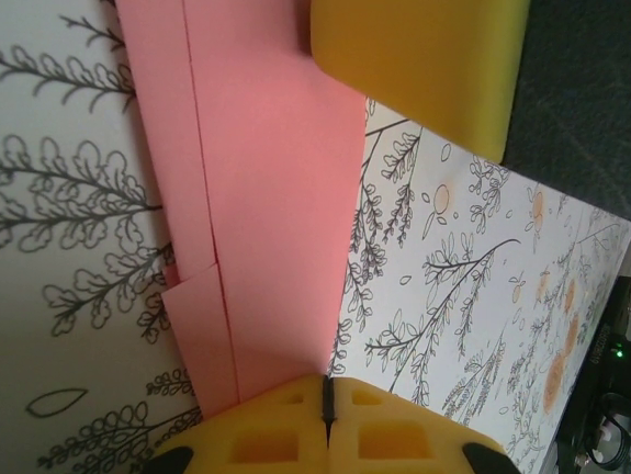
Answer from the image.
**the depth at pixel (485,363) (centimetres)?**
It's about 17.6 centimetres away.

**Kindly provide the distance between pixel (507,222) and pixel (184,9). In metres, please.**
My estimate is 0.149 metres.

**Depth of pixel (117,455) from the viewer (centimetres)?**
About 6.5 centimetres from the camera.

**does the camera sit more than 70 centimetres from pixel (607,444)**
nope

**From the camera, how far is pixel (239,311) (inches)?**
3.0 inches.

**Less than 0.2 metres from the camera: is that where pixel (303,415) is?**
yep

